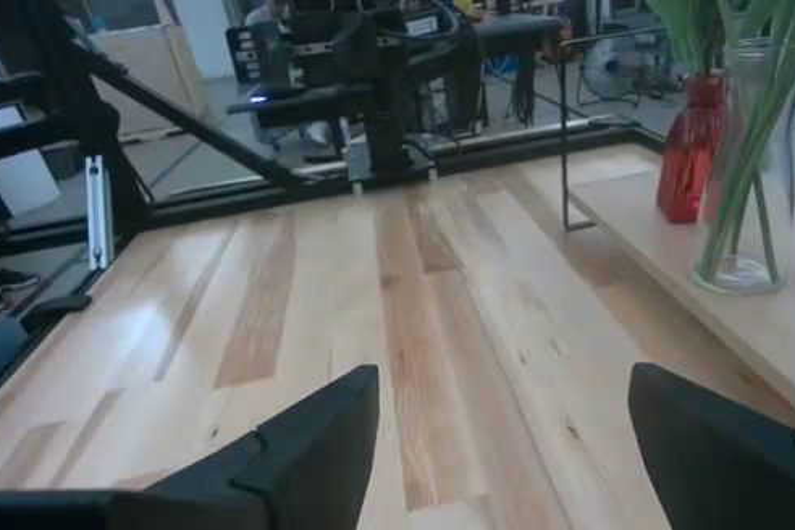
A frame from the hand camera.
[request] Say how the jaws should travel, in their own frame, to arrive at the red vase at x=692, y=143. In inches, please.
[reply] 6.8 inches right, 0.9 inches up and 12.8 inches forward
